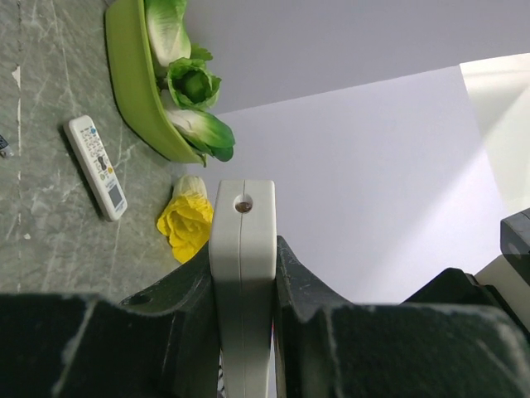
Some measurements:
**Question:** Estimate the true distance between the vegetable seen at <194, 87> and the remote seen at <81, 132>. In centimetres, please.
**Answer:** 21.4 centimetres

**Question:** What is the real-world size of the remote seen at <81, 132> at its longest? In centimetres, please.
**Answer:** 13.0 centimetres

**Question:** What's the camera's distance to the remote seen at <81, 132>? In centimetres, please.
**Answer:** 37.4 centimetres

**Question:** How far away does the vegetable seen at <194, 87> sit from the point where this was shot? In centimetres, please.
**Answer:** 53.2 centimetres

